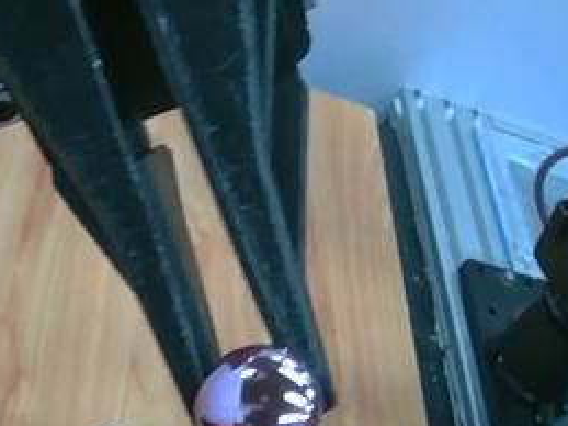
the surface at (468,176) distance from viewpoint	31.7 inches
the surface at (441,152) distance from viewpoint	32.0 inches
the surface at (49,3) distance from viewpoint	5.5 inches
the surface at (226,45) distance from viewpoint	5.7 inches
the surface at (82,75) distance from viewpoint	5.6 inches
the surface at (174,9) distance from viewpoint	5.6 inches
